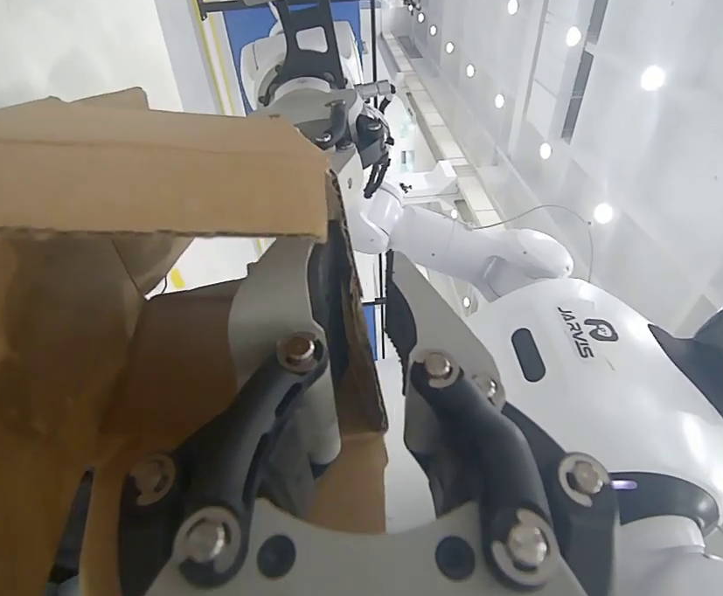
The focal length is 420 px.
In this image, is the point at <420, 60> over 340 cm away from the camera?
Yes

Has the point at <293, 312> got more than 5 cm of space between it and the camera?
Yes

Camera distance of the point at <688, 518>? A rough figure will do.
38 cm

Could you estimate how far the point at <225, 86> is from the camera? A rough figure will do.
284 cm

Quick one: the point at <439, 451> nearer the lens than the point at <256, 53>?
Yes

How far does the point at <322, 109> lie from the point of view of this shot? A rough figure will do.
23 cm

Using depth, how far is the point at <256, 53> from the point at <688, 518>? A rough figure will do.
57 cm

